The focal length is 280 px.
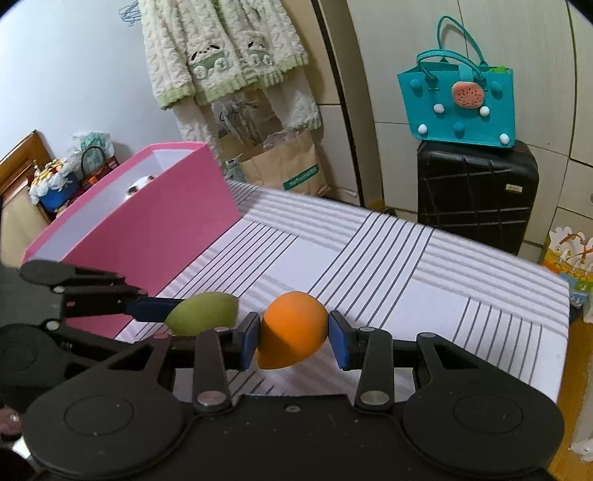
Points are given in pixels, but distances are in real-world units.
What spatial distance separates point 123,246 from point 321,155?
1.15m

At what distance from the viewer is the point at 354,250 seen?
25.0 cm

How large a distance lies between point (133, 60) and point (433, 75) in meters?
1.32

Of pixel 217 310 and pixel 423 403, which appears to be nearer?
pixel 423 403

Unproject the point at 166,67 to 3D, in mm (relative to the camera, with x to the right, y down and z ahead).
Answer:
(-378, -566, 619)

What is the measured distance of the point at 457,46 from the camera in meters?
0.48

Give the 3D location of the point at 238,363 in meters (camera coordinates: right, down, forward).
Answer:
(-0.022, 0.045, 0.107)

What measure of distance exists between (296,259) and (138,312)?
5.93 inches

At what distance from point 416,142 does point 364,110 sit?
0.35 m

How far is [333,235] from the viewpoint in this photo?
10.68 inches

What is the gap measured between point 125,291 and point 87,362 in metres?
0.07

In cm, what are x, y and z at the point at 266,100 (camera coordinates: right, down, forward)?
(-12.2, -72.1, 112.4)

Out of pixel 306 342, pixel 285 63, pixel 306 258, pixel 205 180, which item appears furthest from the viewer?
pixel 285 63

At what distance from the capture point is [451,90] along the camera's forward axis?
47.7 cm

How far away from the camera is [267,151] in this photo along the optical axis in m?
1.08

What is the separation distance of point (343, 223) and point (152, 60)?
31.81 inches

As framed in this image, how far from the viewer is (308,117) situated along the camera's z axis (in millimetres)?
1040

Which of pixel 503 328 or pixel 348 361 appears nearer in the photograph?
pixel 348 361

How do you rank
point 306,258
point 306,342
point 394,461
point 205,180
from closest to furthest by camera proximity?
point 394,461
point 306,342
point 306,258
point 205,180

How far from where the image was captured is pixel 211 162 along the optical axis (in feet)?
0.92

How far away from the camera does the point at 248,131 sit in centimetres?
134.8

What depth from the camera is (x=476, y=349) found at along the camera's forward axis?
15.2 cm

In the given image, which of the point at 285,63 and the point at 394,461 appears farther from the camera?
the point at 285,63
